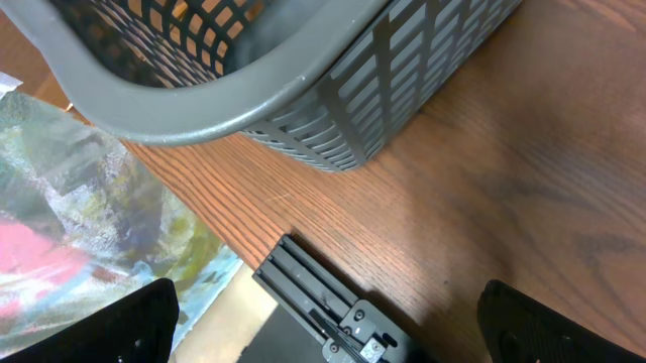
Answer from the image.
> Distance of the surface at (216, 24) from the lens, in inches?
Approximately 15.6 inches
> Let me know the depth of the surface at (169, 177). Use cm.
Approximately 43.5 centimeters
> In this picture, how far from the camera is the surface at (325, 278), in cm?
Approximately 33.7 centimeters
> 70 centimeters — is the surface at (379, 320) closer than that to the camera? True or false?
True
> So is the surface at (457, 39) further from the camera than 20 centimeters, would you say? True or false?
True
